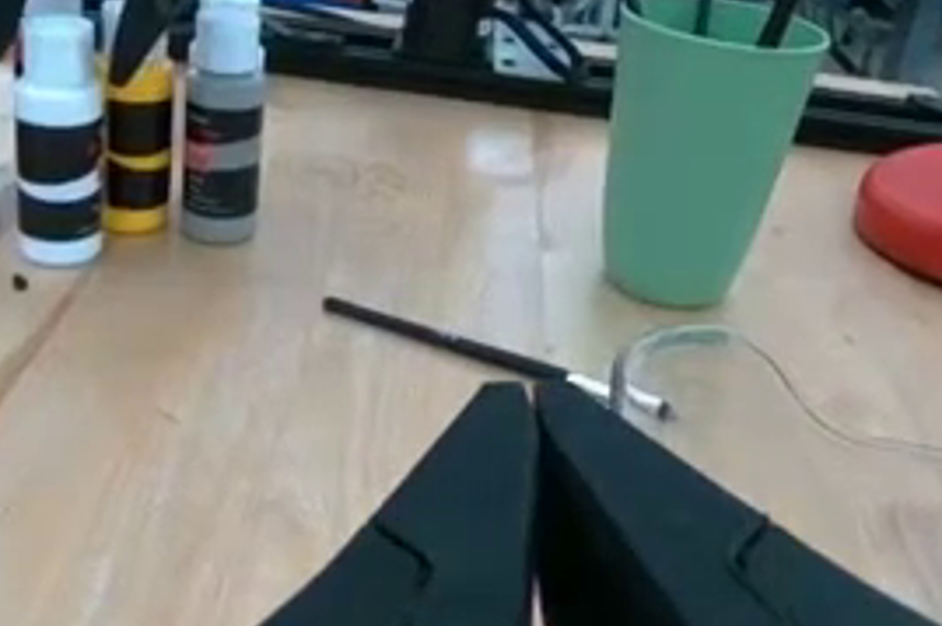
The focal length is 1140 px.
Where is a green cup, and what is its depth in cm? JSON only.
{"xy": [709, 89], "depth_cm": 45.0}
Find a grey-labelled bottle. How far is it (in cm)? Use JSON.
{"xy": [225, 85], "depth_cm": 48.0}
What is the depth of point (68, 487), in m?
0.35
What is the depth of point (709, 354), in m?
0.47
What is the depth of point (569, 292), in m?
0.51
